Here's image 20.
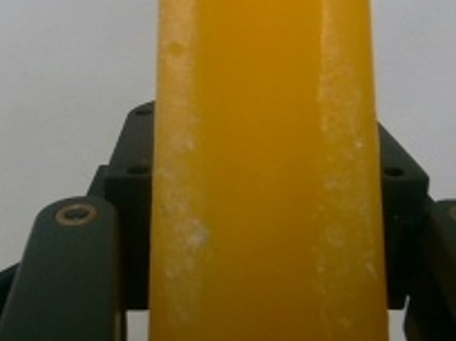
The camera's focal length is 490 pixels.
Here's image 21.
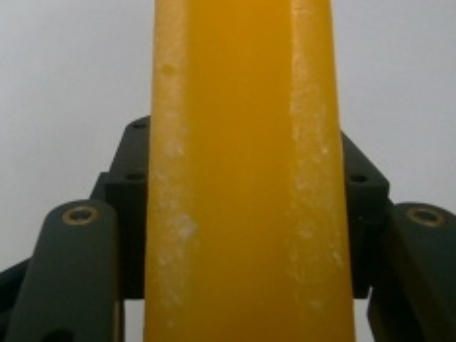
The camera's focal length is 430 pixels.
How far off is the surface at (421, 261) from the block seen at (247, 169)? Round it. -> 3 centimeters
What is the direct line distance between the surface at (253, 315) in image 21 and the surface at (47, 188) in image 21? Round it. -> 17 centimeters
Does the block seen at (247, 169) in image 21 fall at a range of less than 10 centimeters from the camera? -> yes
